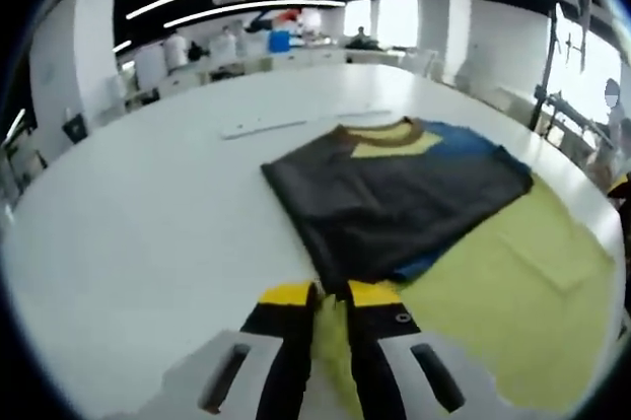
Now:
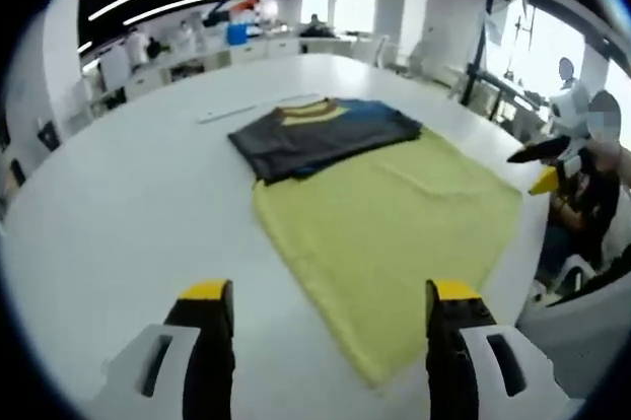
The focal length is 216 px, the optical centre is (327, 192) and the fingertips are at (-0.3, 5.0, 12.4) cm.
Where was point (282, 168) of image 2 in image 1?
[368, 263]
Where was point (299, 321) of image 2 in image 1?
out of view
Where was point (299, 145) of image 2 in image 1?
[390, 204]
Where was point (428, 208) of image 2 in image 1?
[566, 314]
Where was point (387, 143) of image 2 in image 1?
[507, 202]
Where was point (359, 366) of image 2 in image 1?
out of view
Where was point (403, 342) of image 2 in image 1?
out of view
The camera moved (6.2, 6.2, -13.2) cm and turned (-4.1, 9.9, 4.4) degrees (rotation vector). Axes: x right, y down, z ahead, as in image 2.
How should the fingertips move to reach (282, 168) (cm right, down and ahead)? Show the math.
In image 1: (368, 263)
Lens distortion: small
With the camera's turn undone = (368, 263) rotated by (4.1, -9.9, -4.4) degrees = (334, 243)
Shift in y = 243 − 168 = 75 px
Pixels from centre = 243 − 192 = 51 px
Depth = (focal length × move down − pixels from centre × move ahead) / shift = (216 × 6.2 − 51 × (-13.2)) / 75 = (1339.2 − (-673.2)) / 75 = 2012.4 / 75 = 26.8 cm
Right of the camera = (x − centre x) × depth / focal length = (282 − 327) × 26.8 / 216 = -5.6 cm
Down from the camera = (y − centre y) × depth / focal length = (168 − 192) × 26.8 / 216 = -3.0 cm
Offset = (right, down, depth) − fingertips = (-5.6, -3.0, 26.8) − (-0.3, 5.0, 12.4) = (-5.3, -8.0, 14.4) cm
Would closing now pinch that exact spot? no
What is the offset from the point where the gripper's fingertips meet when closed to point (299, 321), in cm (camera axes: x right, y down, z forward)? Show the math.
In image 1: out of view, so can't triangulate
Depth by eye ≈ 14.5 cm
Right of the camera ≈ -2.1 cm
Down from the camera ≈ 10.0 cm
Offset = (right, down, depth) − fingertips = (-2.1, 10.0, 14.5) − (-0.3, 5.0, 12.4) = (-1.8, 5.0, 2.1) cm
Would closing now pinch that exact spot? no
